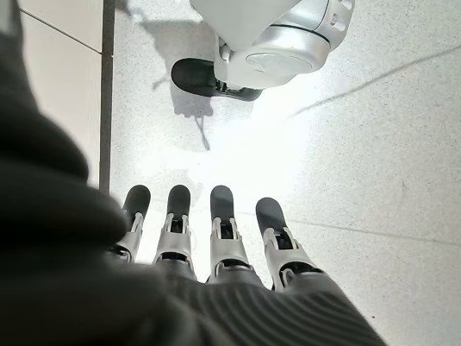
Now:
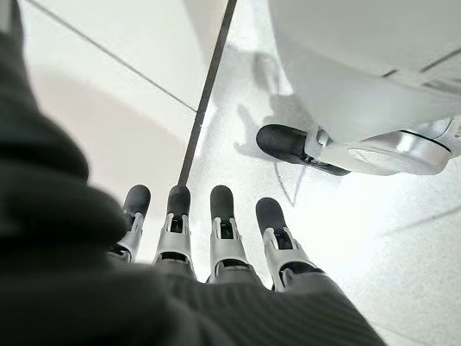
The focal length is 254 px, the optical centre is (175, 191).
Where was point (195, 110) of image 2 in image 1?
[100, 53]
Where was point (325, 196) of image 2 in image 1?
[241, 122]
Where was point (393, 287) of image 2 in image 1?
[304, 188]
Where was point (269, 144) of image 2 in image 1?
[184, 80]
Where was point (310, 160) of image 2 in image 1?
[224, 89]
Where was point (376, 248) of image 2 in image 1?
[287, 160]
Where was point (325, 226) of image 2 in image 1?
[245, 150]
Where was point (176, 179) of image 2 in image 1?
[97, 132]
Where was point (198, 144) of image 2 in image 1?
[114, 93]
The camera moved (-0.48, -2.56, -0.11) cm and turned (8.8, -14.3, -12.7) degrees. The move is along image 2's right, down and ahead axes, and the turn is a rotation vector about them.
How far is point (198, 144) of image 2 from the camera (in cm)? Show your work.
Match in image 1: (114, 93)
Lens distortion: small
Without the rotation = (114, 93) rotated by (-8.8, 14.3, 12.7) degrees = (197, 133)
Parallax in y = 133 - 144 = -11 px
Pixels from centre = 133 - 191 = -58 px
Depth = (focal length * move down - pixels from centre * move ahead) / parallax = (254 * (-2.56) - (-58) * (-0.11)) / (-11) = (-650.24 - 6.38) / (-11) = -656.62 / (-11) = 59.7 cm
